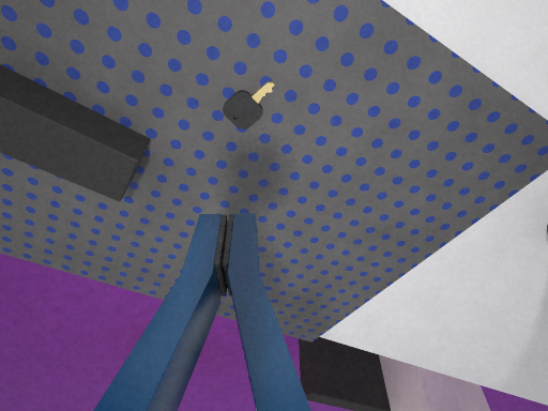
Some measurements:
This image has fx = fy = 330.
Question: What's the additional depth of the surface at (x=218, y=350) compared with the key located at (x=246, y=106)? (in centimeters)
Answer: 170.7

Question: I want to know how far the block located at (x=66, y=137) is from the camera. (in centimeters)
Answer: 25.0

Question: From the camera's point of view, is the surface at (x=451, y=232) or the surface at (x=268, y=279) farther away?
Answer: surface at (x=268, y=279)

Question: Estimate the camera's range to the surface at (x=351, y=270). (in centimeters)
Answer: 41.0

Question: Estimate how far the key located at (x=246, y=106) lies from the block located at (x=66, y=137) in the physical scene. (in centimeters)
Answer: 13.8

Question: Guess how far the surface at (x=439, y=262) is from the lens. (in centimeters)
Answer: 39.9

